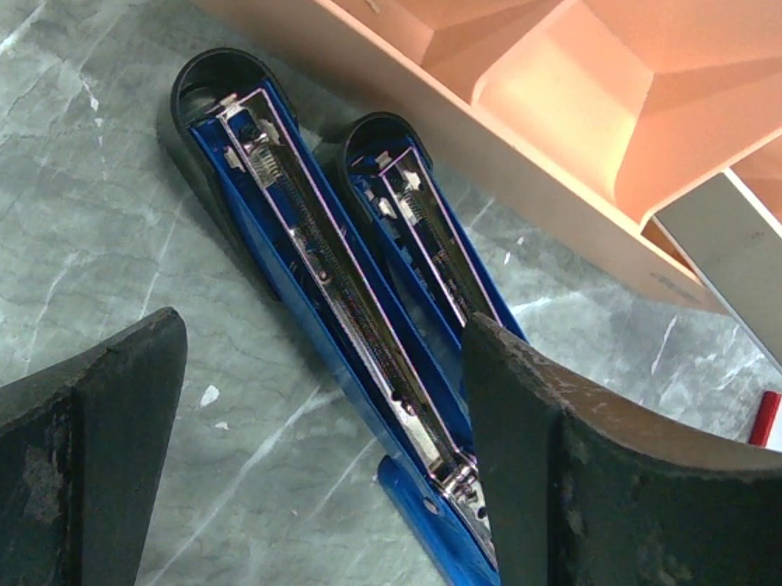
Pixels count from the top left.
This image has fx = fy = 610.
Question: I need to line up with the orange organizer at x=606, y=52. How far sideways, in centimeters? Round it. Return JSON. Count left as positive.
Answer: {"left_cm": -9}

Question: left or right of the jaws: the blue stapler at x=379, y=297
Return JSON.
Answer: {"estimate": "right"}

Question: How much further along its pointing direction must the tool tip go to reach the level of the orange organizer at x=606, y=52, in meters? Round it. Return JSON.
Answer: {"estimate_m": 0.09}

